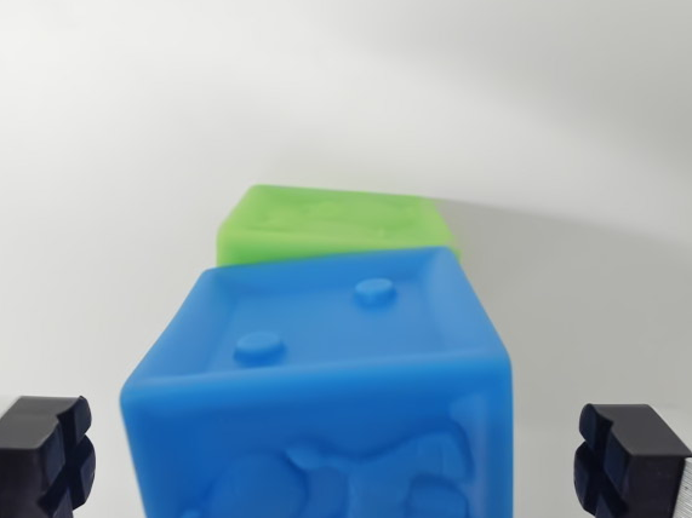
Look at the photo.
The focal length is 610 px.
camera to pixel (634,324) distance pls
Tell me briefly. Answer: 0.189 m or so.
what depth is pixel (292,86) at
Tell me briefly. Answer: Around 0.168 m.
Can you tell how far pixel (152,105) is from the camera? Tell me briefly. Answer: It's roughly 0.171 m from the lens.
depth of pixel (78,358) relative to pixel (482,92), how much more
Tell me briefly. Answer: It's 0.026 m farther away.
If I drew a straight line from pixel (482,92) to pixel (186,179), how long would it be? Tell me briefly. Answer: roughly 0.087 m
What depth would a depth sensor at the camera report for pixel (541,188)? Tell me briefly. Answer: I'd say 0.176 m.
Estimate depth: pixel (186,179). Tell me briefly. Answer: Close to 0.177 m.
How far apart, point to point, are pixel (78,358) and pixel (634,324)? Tell me briefly. Answer: Somewhere around 0.173 m.
